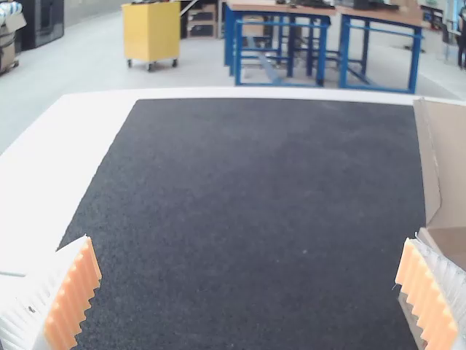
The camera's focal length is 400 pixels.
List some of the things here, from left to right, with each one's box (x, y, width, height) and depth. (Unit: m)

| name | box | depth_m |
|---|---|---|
| black mat | [62, 99, 362, 251] | 0.486 |
| yellow cabinet | [122, 1, 59, 70] | 4.640 |
| cardboard box | [188, 21, 28, 18] | 7.124 |
| cardboard box | [188, 9, 28, 13] | 7.016 |
| blue workbench | [337, 7, 85, 86] | 3.100 |
| cardboard box | [398, 292, 29, 58] | 0.347 |
| cardboard box | [406, 98, 60, 251] | 0.348 |

